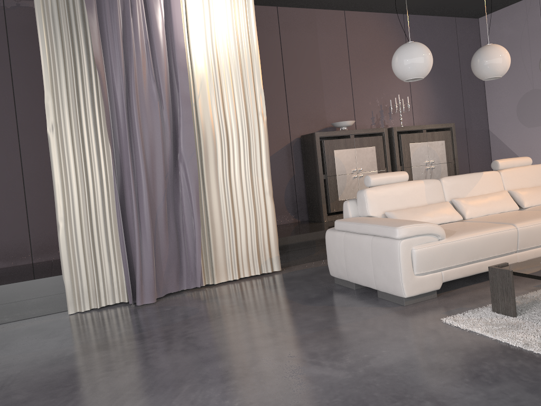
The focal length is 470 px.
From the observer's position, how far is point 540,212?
391cm

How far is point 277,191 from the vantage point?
577cm

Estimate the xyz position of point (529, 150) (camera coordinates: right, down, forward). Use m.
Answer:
(3.72, -0.41, 6.71)

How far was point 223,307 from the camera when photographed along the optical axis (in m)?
3.46

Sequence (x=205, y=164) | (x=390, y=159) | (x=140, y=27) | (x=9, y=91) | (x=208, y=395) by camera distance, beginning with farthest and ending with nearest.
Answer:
(x=390, y=159) > (x=9, y=91) > (x=205, y=164) > (x=140, y=27) > (x=208, y=395)

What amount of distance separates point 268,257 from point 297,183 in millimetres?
1660

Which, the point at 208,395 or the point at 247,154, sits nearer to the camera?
the point at 208,395

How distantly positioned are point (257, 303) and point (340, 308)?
0.67 metres

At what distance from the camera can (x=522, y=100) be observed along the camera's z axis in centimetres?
674

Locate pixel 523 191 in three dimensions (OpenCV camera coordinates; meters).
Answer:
(2.33, 0.11, 4.31)

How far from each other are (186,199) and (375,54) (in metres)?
3.78

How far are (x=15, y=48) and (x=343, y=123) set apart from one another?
12.1ft

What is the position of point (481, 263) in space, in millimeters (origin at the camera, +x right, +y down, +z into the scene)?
(1496, 590, 3325)

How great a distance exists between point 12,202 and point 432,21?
6.00 metres

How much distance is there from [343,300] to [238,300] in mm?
828

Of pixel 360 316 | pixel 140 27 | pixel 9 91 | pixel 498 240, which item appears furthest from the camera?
pixel 9 91

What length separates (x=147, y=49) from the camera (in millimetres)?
3871

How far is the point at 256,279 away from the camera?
4.28 metres

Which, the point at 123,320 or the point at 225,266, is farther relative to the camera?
the point at 225,266

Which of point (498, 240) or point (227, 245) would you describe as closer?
point (498, 240)

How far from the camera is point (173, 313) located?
3445mm

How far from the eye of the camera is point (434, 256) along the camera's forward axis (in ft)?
10.2

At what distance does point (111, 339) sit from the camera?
301cm
